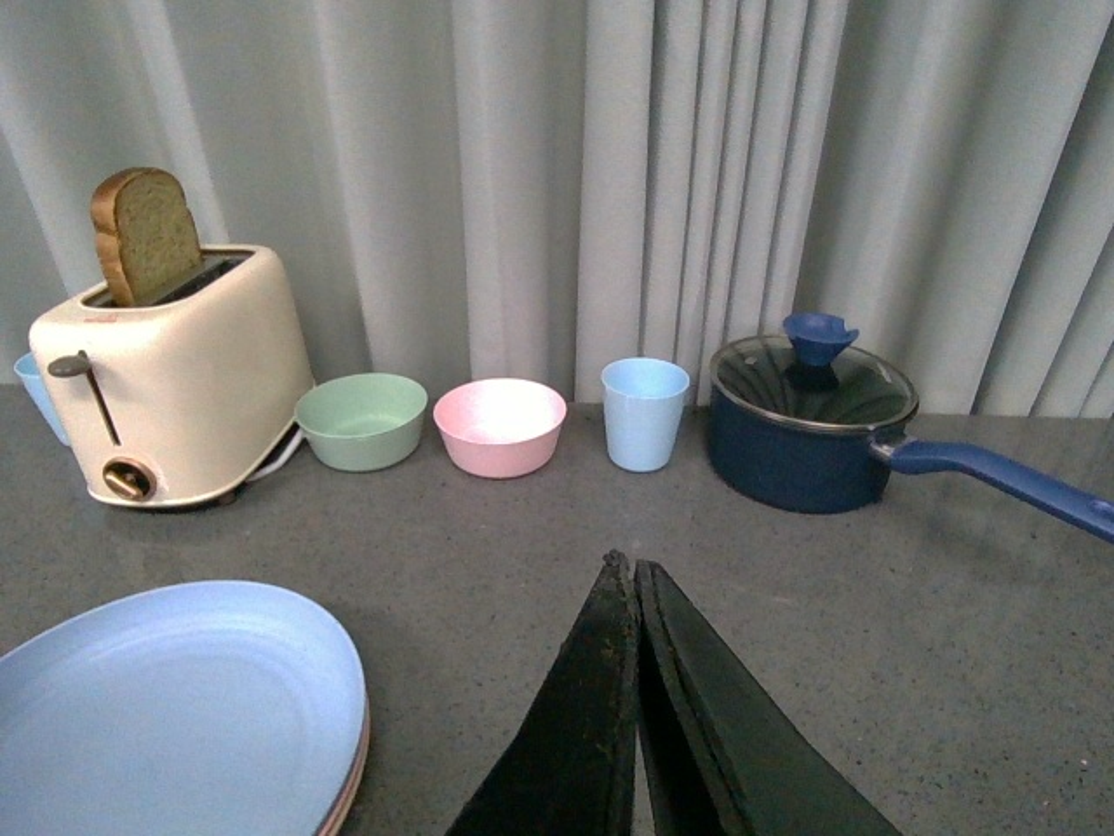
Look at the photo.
The breadth of the blue cup @ (644,413) is about 6.5 centimeters.
The longest side of the blue cup @ (644,413) is approximately 10.7 centimeters.
The camera sees the bare grey worktop @ (975,662) at a depth of 43.2 centimeters.
In this image, the depth of the pink bowl @ (500,427) is roughly 66.3 centimeters.
Checking the dark blue lidded saucepan @ (810,427) against the pink plate @ (352,767), the farther from the camera turns out to be the dark blue lidded saucepan.
